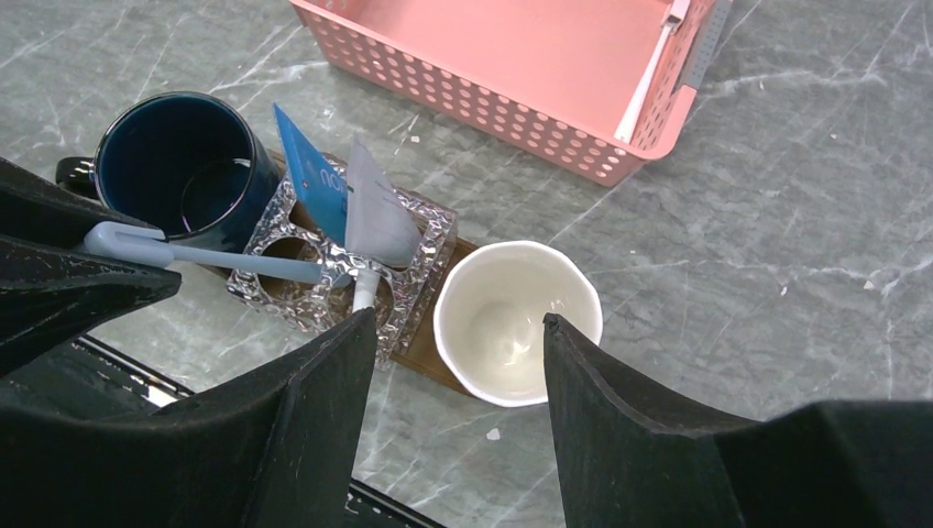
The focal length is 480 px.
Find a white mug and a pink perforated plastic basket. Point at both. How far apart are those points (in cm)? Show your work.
White mug: at (516, 281), depth ~ 25.4 cm
Pink perforated plastic basket: at (529, 66), depth ~ 41.6 cm
Offset across the image ~ 18.3 cm
Depth offset = 41.6 - 25.4 = 16.2 cm
Total distance = sqrt(offset across the image**2 + depth offset**2) = sqrt(18.3**2 + 16.2**2) = 24.4 cm
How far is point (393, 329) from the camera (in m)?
0.263
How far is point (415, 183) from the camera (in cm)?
39.2
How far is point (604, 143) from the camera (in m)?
0.330
